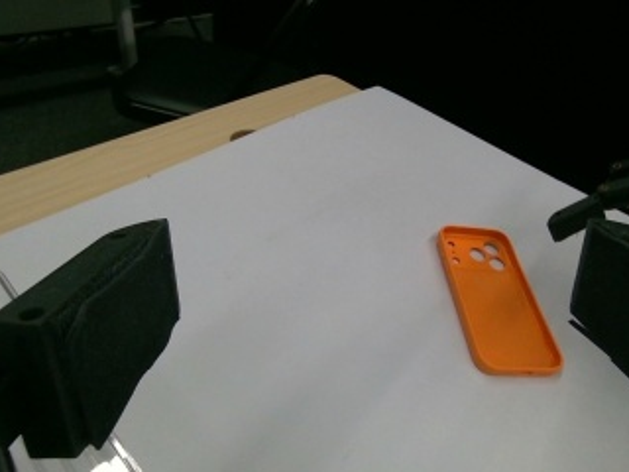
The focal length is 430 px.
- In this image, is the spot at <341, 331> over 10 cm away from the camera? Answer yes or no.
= Yes
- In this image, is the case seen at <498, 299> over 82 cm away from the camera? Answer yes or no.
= No
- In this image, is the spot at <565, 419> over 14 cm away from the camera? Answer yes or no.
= Yes
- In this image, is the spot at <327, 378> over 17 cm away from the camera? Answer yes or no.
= Yes
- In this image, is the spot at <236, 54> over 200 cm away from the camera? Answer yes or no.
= No
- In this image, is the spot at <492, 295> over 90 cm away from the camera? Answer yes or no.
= No
